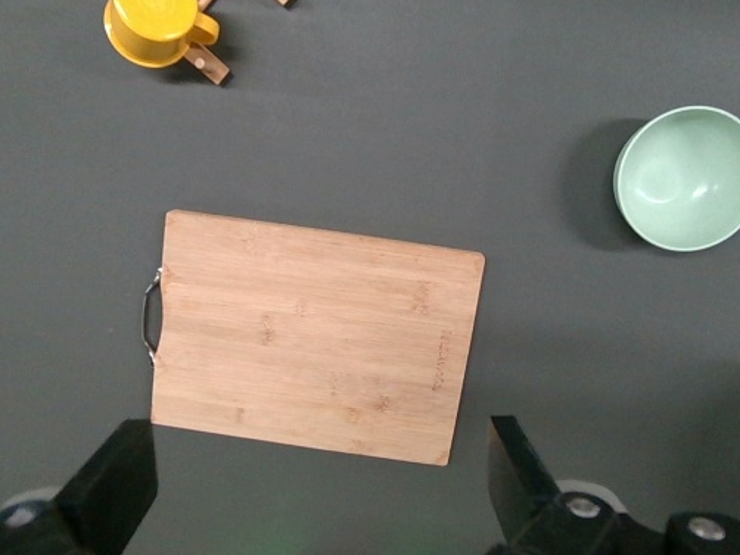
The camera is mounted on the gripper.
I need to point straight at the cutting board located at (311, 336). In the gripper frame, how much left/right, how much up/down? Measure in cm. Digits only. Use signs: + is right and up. (-4.1, -7.9)
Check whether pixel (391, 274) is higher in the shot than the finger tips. yes
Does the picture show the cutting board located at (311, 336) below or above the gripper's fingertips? above
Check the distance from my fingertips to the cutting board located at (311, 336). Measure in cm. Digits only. 44.4
